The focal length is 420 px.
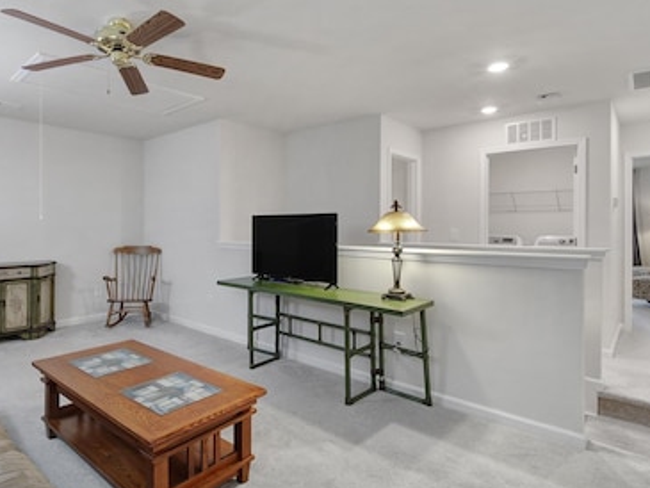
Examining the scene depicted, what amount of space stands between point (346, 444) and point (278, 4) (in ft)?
8.42

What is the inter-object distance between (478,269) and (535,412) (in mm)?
938

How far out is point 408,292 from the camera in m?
3.39

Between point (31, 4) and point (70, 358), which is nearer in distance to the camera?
point (31, 4)

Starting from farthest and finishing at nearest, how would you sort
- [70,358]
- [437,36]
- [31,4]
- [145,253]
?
[145,253] → [437,36] → [70,358] → [31,4]

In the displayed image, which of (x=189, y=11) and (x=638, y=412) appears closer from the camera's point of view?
(x=189, y=11)

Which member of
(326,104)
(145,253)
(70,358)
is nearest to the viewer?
(70,358)

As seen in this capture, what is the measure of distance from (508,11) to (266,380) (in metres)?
3.04

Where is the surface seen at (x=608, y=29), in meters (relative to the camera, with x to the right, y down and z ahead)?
(1.69, -1.33, 2.95)

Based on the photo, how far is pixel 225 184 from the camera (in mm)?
4797

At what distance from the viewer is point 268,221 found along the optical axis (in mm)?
4012

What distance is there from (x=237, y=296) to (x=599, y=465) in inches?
126

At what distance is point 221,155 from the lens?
4745 millimetres

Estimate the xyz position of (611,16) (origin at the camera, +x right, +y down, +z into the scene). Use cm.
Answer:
(161, -133, 278)

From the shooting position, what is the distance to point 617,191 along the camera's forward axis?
16.6 feet

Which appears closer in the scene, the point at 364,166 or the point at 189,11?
the point at 189,11

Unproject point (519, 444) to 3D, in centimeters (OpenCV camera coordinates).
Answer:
(110, 118, 278)

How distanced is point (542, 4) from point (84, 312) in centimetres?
543

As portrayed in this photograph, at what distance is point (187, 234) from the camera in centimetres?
510

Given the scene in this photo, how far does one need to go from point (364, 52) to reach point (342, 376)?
2.58 metres

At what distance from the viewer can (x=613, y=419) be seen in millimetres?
3446

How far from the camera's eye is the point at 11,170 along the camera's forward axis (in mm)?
4302

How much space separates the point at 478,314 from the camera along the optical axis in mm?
3169
